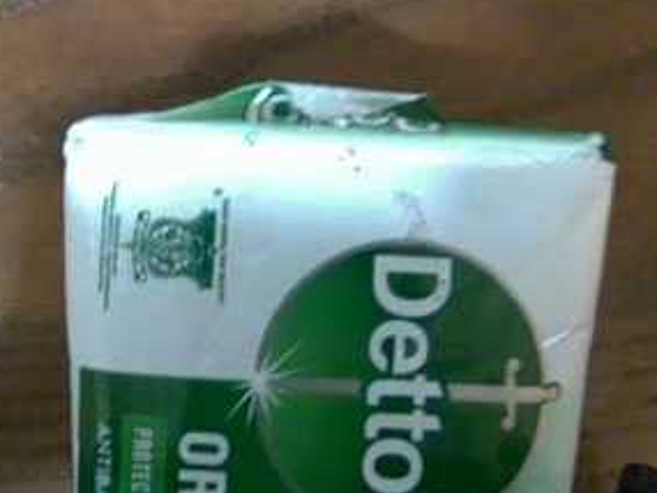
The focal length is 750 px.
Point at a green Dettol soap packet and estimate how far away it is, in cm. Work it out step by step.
Location: (337, 367)
Endpoints: (70, 374), (586, 374)
Size in pixels = 586 - 70 = 516 px
Physical size ≈ 5.0 cm
Distance from the camera = focal length × physical size / size in pixels = 750 × 5.0 / 516 = 7.3 cm
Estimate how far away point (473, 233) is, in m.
0.07
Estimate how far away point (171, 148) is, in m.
0.07
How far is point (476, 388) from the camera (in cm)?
6.9
